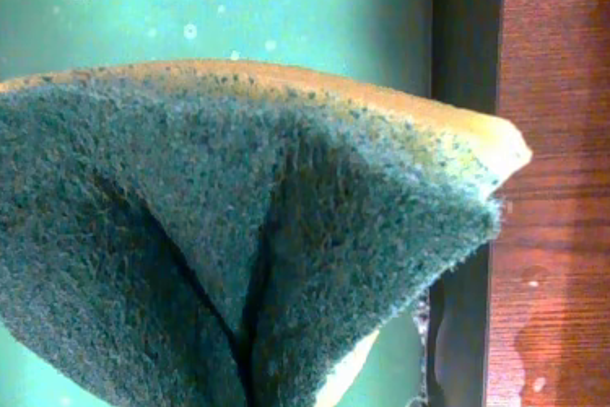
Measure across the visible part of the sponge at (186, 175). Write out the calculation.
Real span ≈ 5.0 cm
Edges: (62, 73), (373, 329)
Apparent span = √((373 - 62)² + (329 - 73)²) = 403 px
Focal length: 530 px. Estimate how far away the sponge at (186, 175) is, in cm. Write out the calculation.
Depth = focal length · real span / apparent span = 530 · 5.0 / 403 = 6.6 cm
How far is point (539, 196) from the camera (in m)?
0.194
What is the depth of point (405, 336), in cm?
19.5
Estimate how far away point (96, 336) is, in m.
0.071
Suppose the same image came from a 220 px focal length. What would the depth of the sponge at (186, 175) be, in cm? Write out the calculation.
Depth = focal length · real span / apparent span = 220 · 5.0 / 403 = 2.7 cm
